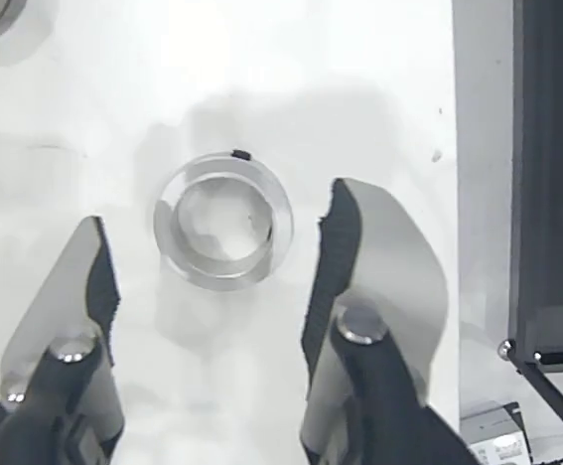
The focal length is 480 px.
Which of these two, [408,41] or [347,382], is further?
[408,41]

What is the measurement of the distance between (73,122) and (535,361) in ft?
2.602

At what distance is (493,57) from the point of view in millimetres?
714

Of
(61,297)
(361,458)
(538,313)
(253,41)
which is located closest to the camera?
(361,458)

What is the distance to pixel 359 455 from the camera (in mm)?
71

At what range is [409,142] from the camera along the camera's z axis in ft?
0.554

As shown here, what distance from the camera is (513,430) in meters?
0.790

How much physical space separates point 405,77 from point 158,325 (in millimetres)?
131

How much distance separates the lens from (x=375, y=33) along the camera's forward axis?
0.518ft

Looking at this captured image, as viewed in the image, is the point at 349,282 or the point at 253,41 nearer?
the point at 349,282

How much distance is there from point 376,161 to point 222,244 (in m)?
0.064

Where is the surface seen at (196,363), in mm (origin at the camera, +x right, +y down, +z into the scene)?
(-37, 54, 193)

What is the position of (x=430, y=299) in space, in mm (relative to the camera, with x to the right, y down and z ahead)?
(29, 14, 99)

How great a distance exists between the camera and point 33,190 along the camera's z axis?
0.171 m

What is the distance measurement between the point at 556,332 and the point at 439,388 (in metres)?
0.656

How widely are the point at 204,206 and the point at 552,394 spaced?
2.328 ft

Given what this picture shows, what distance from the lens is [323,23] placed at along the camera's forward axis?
15.7 centimetres

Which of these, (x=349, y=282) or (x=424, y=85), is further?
(x=424, y=85)

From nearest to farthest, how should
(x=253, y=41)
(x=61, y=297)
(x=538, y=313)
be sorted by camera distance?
(x=61, y=297) < (x=253, y=41) < (x=538, y=313)

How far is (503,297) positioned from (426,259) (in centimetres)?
76.8

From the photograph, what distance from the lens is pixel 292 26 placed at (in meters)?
0.157

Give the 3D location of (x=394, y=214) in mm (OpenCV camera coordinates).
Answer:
(25, -4, 109)

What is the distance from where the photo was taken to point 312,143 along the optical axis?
0.168 metres
